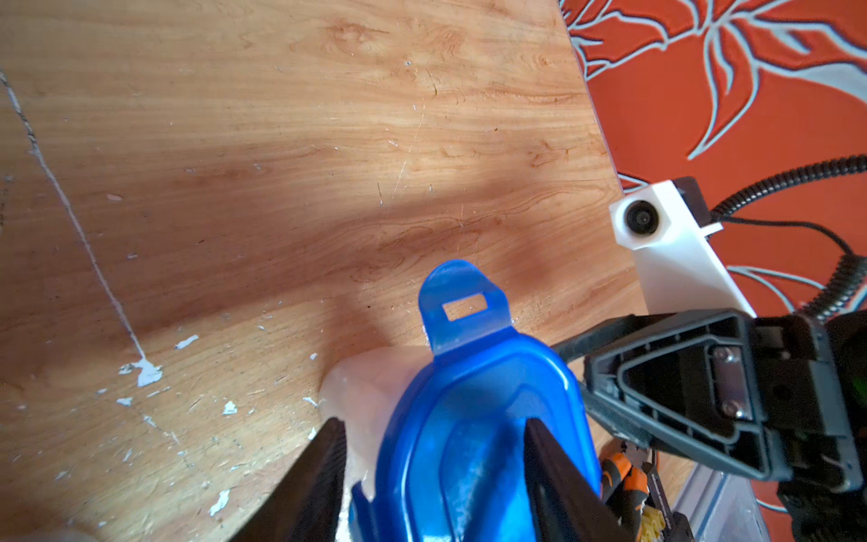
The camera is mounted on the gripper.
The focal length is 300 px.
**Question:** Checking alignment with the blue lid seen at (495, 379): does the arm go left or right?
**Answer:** Right.

